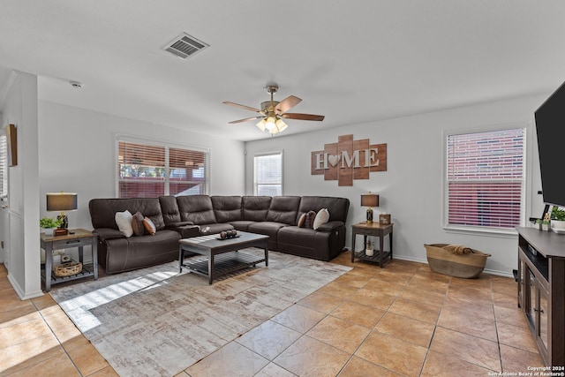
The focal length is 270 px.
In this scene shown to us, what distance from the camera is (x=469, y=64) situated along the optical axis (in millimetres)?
2707

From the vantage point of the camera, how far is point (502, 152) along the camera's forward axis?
12.7 feet

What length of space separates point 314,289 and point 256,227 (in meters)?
2.38

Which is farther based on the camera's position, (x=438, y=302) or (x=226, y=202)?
(x=226, y=202)

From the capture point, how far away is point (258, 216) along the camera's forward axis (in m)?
6.25

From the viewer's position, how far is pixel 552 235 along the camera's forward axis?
2400mm

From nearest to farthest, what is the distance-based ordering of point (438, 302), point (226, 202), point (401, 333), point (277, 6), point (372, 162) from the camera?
point (277, 6), point (401, 333), point (438, 302), point (372, 162), point (226, 202)

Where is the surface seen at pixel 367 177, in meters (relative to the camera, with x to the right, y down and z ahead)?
(1.64, -0.20, 5.14)

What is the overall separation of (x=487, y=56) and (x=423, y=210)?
8.47 feet

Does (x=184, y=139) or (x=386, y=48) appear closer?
(x=386, y=48)

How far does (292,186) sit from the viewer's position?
247 inches

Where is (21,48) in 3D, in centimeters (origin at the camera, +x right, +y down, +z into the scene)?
(-237, -128, 243)

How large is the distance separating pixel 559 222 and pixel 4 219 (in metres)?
6.89

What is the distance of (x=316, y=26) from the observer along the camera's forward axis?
2.09m

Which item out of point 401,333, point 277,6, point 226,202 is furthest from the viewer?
point 226,202

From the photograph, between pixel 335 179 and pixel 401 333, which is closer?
pixel 401 333

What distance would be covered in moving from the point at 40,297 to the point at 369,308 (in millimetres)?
3623

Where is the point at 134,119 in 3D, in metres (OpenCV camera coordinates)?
(-2.73, -1.27, 4.93)

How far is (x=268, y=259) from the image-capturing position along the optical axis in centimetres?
464

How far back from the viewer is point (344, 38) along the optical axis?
88.6 inches

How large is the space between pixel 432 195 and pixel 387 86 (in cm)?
212

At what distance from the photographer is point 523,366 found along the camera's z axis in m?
1.90

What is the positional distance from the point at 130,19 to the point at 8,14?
0.88 metres
